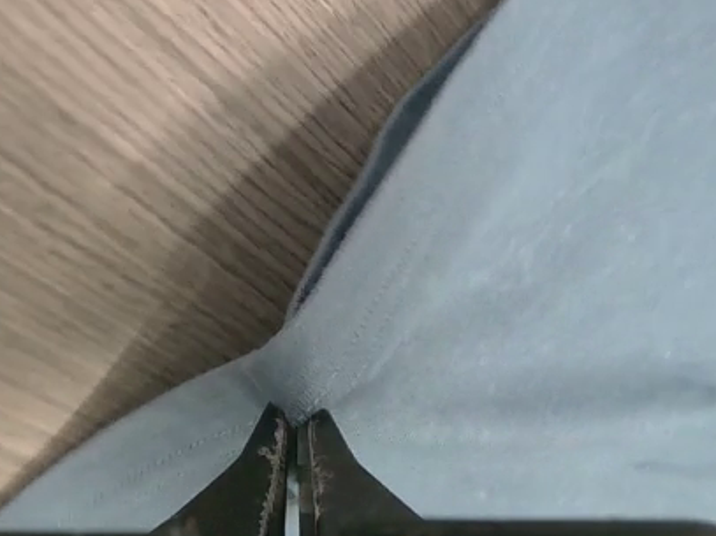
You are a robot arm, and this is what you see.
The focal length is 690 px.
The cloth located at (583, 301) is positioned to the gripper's right.
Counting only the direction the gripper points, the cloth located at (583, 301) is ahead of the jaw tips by 0.07 m.
